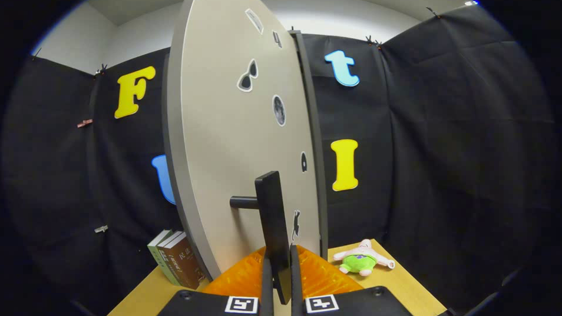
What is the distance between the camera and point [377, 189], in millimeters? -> about 1030 millimeters
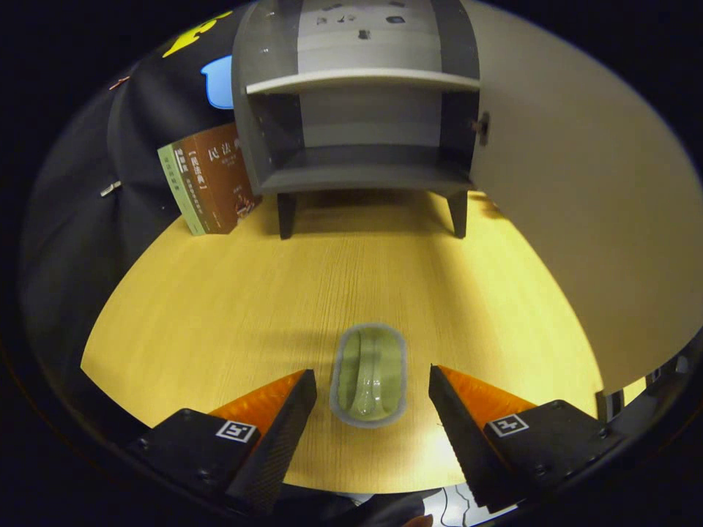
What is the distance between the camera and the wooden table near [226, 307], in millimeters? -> about 344 millimeters
